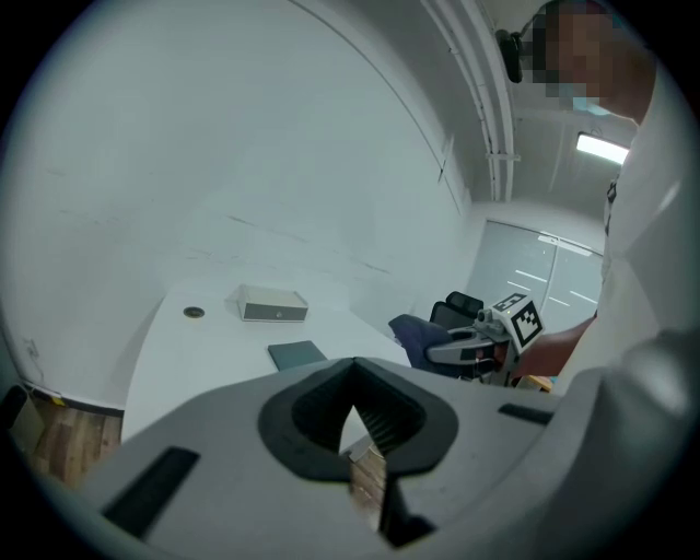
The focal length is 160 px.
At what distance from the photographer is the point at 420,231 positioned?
3.923 feet

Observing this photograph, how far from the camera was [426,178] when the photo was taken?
1.042m

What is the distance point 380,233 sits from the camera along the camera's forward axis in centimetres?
91.2

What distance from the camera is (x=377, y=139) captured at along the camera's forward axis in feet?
2.256

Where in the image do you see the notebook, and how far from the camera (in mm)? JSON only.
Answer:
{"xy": [296, 354], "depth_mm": 408}

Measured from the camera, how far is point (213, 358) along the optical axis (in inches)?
10.88

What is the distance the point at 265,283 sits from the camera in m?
0.598

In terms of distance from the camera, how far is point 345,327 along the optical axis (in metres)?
0.712

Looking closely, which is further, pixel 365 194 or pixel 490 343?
pixel 365 194

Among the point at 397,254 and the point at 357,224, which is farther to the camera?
the point at 397,254

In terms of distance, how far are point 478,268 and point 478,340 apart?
88.12 inches

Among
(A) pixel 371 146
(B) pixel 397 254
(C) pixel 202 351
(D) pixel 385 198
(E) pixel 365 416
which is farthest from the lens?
(B) pixel 397 254

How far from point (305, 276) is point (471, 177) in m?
2.545

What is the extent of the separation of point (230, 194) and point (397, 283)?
1.121m

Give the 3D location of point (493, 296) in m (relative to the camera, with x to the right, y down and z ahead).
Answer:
(1.796, 0.232, 1.670)

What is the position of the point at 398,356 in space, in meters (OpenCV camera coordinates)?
(0.196, 0.314, 0.614)

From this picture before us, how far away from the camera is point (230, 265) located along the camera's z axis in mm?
492

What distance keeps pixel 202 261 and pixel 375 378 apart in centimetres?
60.8
